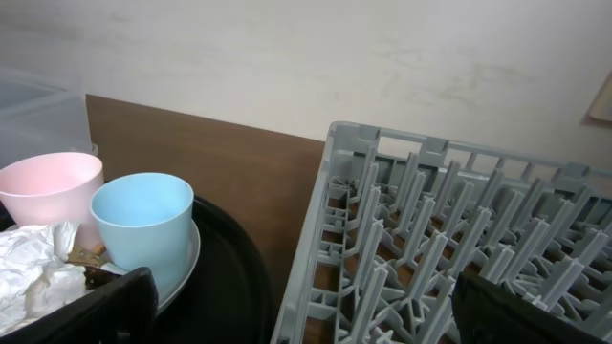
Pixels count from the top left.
Question: If I poke the light-blue cup located at (143,202) on its right side, will it slide toward the centre of the photo?
Answer: no

Question: Is less or more of the pink cup located at (52,182) found on the photo's right half than on its left half?
Answer: less

Question: Should the camera swing left or right to bring the light-blue cup located at (143,202) toward the centre of the view?
Answer: left

Question: With pixel x growing to the right, is the pink cup located at (52,182)'s x-coordinate smaller or larger than the gripper's in the camera image?
Answer: smaller

